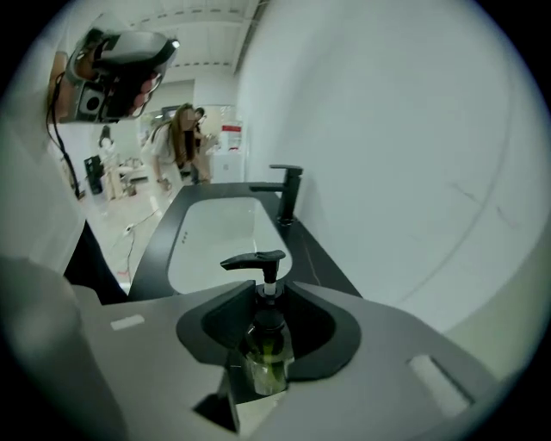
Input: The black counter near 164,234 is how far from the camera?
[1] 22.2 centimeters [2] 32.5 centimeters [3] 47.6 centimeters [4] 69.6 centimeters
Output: [2]
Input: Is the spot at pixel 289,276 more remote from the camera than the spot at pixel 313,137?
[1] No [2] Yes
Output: [1]
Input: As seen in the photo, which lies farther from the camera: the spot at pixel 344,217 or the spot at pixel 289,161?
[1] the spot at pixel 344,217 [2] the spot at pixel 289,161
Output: [2]
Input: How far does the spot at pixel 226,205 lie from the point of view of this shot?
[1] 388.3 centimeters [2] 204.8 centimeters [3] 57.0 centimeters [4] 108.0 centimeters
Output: [3]
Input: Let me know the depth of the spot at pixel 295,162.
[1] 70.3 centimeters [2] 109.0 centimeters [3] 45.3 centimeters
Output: [3]
